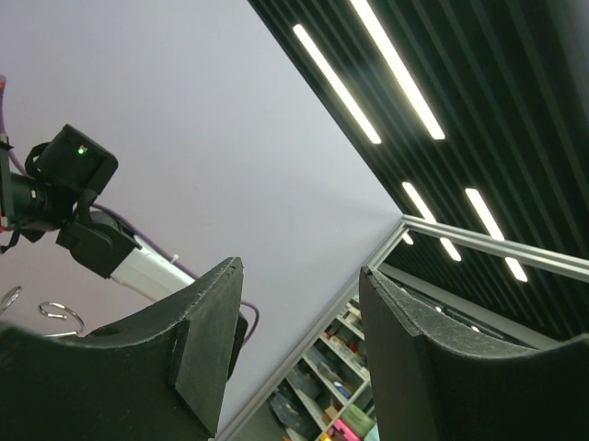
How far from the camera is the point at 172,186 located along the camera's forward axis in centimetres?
79.9

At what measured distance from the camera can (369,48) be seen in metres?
2.39

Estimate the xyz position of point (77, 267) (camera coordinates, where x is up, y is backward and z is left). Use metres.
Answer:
(-0.093, -0.754, 0.471)

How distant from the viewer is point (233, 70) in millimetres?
800

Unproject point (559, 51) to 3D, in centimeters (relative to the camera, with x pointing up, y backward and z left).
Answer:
(74.6, -153.8, -112.2)

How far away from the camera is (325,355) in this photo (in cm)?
458.1

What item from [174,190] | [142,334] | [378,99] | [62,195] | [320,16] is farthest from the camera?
[378,99]

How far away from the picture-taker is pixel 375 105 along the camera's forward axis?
2.82 metres

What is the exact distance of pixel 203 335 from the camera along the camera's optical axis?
92 millimetres

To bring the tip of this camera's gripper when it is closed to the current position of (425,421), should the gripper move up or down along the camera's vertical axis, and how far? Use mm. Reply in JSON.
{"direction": "down", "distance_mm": 20}

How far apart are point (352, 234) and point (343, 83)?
220.0 centimetres

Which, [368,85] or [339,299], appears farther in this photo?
[368,85]

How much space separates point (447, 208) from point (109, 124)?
9.965 feet

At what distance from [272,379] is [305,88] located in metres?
0.79

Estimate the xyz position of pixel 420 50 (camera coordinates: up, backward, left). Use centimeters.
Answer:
(98.4, -202.6, -68.2)

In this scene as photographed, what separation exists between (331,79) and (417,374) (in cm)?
308.0

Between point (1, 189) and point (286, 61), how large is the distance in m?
0.68

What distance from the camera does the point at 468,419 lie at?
0.184ft

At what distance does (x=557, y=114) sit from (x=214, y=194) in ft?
5.76

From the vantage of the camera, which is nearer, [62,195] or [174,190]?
[62,195]

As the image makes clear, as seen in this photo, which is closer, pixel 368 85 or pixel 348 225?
pixel 348 225

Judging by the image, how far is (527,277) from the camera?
10.554ft

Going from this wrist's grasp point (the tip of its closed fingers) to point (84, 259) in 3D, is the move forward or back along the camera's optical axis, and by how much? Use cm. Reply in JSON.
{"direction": "forward", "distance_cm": 26.8}

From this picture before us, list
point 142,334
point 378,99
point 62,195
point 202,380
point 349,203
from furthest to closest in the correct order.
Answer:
point 378,99 → point 349,203 → point 62,195 → point 202,380 → point 142,334

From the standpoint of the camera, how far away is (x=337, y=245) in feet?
3.33

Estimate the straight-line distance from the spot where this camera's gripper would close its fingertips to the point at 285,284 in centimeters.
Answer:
83.6

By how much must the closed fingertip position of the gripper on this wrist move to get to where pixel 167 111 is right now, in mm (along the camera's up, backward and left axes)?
(258, -613, 281)
